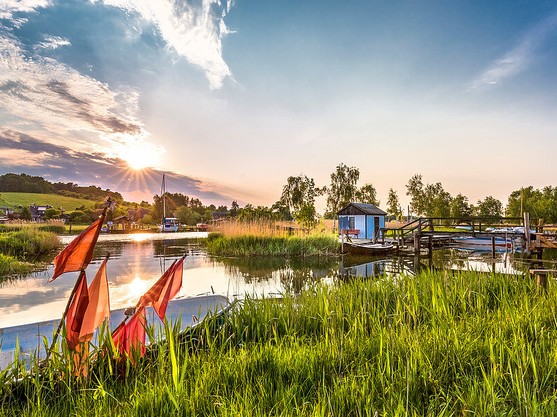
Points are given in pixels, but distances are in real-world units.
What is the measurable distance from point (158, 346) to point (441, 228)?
52.5 metres

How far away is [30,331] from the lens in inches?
113

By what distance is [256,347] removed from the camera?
2.55 meters

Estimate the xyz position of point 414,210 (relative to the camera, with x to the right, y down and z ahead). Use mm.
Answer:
(21542, 501, 46632)

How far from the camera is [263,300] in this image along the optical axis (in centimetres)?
388

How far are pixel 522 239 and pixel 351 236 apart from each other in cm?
1100

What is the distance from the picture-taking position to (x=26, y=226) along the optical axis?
17471 millimetres

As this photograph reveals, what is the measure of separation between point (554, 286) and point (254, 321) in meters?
4.20

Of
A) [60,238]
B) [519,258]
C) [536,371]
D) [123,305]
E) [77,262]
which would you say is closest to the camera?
[77,262]

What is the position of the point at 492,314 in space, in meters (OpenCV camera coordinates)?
(2.35, 1.17, 3.19)

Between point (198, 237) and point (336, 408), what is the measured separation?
23.5 metres

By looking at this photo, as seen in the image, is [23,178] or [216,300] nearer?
[216,300]

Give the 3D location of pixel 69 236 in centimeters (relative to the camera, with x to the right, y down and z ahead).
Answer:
(-1422, 197, 2148)

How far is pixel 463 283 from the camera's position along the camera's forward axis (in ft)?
14.9

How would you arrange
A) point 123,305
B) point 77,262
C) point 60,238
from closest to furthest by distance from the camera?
point 77,262
point 123,305
point 60,238

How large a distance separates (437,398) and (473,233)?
19759mm

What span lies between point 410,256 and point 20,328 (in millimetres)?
17325

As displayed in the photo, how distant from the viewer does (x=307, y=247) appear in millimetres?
16350

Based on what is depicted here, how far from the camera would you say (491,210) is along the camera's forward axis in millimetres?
56167

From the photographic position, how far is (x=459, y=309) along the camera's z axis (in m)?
3.72

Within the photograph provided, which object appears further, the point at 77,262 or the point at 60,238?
the point at 60,238

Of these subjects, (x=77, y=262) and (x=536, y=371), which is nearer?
(x=77, y=262)

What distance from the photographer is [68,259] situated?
1.39 meters
